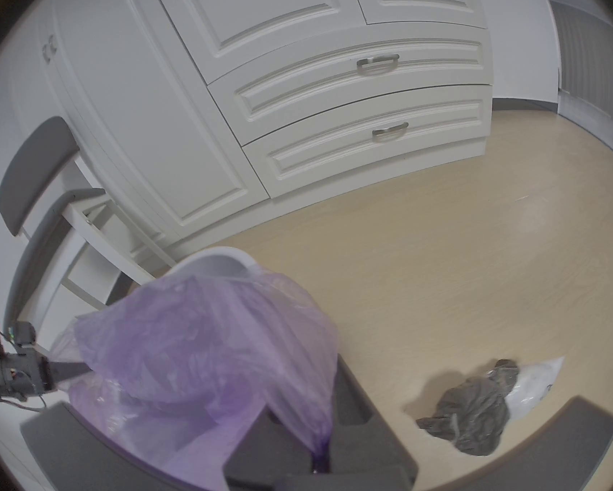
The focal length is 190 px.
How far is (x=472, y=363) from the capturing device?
193 millimetres

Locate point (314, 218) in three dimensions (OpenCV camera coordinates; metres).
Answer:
(0.024, -0.082, 0.572)

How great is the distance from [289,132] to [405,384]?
0.59 m

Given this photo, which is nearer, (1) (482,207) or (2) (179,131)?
(1) (482,207)

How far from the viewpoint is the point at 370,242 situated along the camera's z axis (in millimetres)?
429

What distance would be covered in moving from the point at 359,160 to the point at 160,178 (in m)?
0.61

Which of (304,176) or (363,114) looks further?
(304,176)

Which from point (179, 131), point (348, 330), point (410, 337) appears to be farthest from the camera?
point (179, 131)

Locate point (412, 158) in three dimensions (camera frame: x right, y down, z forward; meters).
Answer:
(0.332, -0.280, 0.513)

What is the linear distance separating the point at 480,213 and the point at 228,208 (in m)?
0.73

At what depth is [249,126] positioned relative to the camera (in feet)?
1.40

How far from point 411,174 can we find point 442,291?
1.390 feet

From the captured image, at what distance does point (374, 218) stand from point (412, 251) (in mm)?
146

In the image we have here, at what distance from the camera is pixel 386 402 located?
0.21 metres

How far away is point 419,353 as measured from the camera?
0.24m

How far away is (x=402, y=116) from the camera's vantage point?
16.56 inches

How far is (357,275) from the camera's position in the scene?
1.259 feet

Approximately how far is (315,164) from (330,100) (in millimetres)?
176

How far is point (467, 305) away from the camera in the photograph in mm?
252

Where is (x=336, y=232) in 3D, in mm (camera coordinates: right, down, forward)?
(79, -35, 494)

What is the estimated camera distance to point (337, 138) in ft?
1.53

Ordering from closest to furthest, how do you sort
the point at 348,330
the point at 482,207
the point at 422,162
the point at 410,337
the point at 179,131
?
the point at 410,337 < the point at 348,330 < the point at 482,207 < the point at 179,131 < the point at 422,162

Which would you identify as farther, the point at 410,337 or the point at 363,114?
the point at 363,114
